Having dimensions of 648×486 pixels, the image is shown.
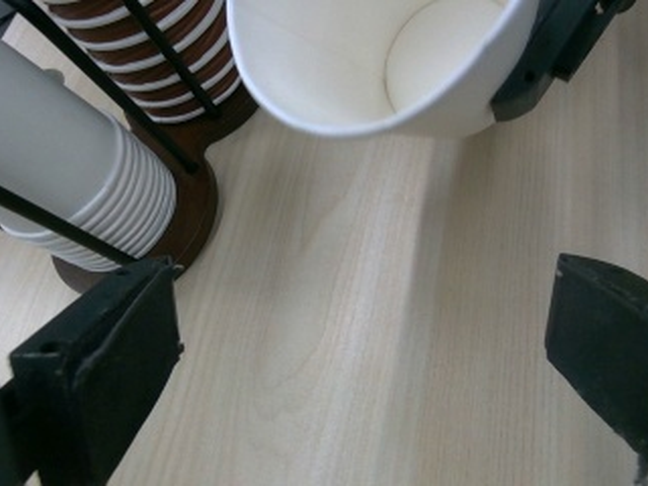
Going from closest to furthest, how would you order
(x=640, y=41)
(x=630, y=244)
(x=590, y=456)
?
(x=590, y=456) < (x=630, y=244) < (x=640, y=41)

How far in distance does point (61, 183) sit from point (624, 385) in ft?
0.666

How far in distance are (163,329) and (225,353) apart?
0.135 metres

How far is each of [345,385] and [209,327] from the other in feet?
0.252

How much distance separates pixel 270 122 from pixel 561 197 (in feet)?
0.543

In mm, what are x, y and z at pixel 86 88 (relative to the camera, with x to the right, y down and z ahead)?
(-182, -118, 335)

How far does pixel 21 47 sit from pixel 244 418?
386 millimetres

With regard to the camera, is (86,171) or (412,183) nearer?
(86,171)

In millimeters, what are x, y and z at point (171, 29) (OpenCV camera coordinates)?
(-75, -105, 216)

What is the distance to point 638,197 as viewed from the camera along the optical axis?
0.191 metres

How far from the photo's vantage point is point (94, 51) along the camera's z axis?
0.228 meters

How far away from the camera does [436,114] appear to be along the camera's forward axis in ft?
0.355

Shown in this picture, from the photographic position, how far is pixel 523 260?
194 mm

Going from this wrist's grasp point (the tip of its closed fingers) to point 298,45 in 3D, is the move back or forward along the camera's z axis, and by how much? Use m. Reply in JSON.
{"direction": "forward", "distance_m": 0.022}

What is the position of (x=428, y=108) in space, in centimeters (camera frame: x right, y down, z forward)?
(2.4, -3.1, 10.1)

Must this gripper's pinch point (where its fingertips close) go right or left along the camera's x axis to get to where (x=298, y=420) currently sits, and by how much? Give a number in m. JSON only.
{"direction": "left", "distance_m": 0.022}

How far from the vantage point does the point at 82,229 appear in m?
0.191

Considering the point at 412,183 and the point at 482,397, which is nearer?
the point at 482,397

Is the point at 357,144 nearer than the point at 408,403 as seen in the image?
No

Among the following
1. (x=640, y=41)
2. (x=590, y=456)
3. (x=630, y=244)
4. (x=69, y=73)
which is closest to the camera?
(x=590, y=456)

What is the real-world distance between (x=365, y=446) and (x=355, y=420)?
1.1 cm

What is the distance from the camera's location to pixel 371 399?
0.189 metres

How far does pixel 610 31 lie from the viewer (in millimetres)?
228

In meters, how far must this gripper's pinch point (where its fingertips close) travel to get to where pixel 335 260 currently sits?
0.107

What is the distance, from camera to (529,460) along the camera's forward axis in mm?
164

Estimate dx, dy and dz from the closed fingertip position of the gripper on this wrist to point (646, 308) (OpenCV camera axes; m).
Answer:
(0.039, 0.002, -0.047)

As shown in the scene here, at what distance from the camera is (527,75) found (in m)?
0.126
